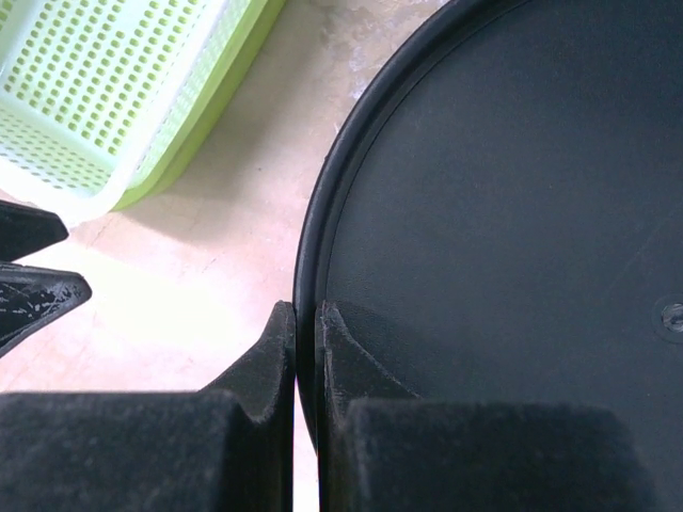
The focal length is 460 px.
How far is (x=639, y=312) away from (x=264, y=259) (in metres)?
0.31

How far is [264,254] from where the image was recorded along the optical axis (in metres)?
0.41

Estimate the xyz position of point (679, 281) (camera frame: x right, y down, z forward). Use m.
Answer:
(0.101, 0.008, 0.143)

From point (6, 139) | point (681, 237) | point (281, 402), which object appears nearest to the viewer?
point (281, 402)

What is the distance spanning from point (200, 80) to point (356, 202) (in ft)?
0.72

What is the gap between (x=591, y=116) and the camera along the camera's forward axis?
0.474 feet

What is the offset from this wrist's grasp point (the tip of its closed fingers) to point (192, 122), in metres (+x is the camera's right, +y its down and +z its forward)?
(-0.097, -0.115, 0.178)

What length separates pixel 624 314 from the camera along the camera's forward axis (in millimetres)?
144

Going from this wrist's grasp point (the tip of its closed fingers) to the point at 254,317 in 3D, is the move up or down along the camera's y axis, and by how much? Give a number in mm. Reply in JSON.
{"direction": "down", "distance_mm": 37}

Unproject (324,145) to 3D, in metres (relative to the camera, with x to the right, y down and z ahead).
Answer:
(-0.015, -0.096, 0.403)

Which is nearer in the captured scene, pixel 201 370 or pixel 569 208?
pixel 569 208

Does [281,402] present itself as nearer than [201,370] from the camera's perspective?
Yes

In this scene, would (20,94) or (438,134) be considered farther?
(20,94)

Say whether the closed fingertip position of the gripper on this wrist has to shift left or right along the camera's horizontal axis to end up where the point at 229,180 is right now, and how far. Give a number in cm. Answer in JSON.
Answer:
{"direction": "left", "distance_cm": 8.9}

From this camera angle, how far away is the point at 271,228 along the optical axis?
0.41m

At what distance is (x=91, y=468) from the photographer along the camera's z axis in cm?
2.9

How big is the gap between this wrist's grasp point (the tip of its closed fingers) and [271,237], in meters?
0.26

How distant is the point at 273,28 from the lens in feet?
1.33

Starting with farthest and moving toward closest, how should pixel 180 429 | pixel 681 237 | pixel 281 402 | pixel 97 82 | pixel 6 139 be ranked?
1. pixel 97 82
2. pixel 6 139
3. pixel 681 237
4. pixel 281 402
5. pixel 180 429

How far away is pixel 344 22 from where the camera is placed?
40.2cm

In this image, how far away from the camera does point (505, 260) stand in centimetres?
14.6

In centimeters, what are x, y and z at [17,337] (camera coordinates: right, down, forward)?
(-12.6, 3.2, 16.8)

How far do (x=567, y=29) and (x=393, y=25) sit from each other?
0.29 m

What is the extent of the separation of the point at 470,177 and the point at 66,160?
1.188ft

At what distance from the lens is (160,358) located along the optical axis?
16.30 inches

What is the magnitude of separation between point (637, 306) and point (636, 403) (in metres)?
0.03

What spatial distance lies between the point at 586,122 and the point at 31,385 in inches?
19.64
